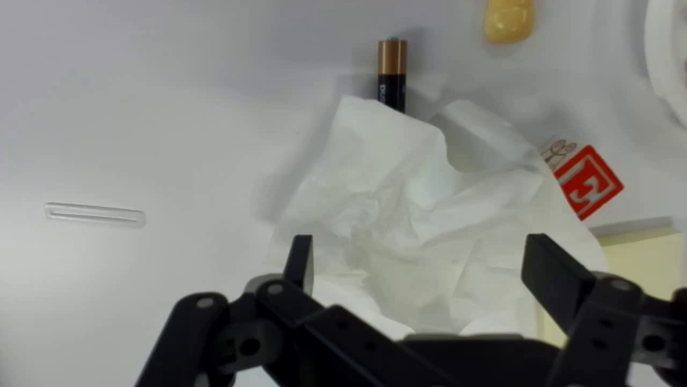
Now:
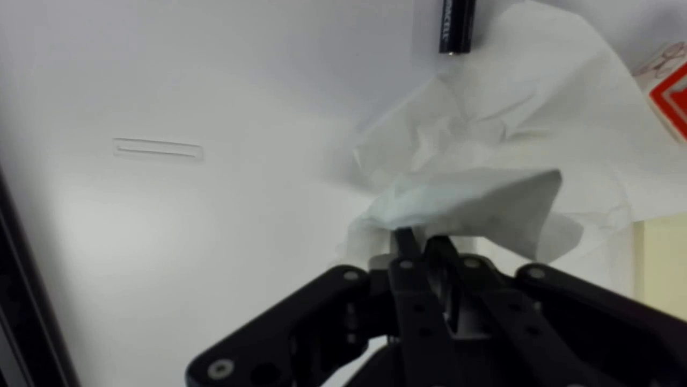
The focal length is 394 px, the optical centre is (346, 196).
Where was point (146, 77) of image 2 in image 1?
[84, 145]
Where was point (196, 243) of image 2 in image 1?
[137, 305]
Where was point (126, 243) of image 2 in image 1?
[58, 307]
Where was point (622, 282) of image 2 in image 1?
[530, 328]
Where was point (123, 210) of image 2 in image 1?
[55, 275]
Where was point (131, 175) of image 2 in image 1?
[66, 240]
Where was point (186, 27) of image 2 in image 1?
[129, 101]
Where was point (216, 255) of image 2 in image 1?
[158, 316]
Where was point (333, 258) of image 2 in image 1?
hidden
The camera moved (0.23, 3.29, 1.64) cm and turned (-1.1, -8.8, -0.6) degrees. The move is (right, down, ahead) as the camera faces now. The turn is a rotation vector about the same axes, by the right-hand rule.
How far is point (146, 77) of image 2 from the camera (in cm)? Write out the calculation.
Same point in image 1: (84, 145)
Lens distortion: small
With the camera's turn undone = (84, 145) rotated by (1.1, 8.8, 0.6) degrees = (164, 140)
Parallax in y = 140 - 77 = 63 px
Pixels from centre = 140 - 196 = -56 px
Depth = (focal length * move down - pixels from centre * move ahead) / parallax = (394 * 3.29 - (-56) * 1.64) / 63 = (1296.26 - (-91.84)) / 63 = 1388.1 / 63 = 22.0 cm
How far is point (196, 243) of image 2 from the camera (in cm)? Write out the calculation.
Same point in image 1: (137, 305)
Lens distortion: small
With the camera's turn undone = (137, 305) rotated by (1.1, 8.8, 0.6) degrees = (209, 288)
Parallax in y = 288 - 243 = 45 px
Pixels from centre = 288 - 196 = 92 px
Depth = (focal length * move down - pixels from centre * move ahead) / parallax = (394 * 3.29 - 92 * 1.64) / 45 = (1296.26 - 150.88) / 45 = 1145.38 / 45 = 25.5 cm
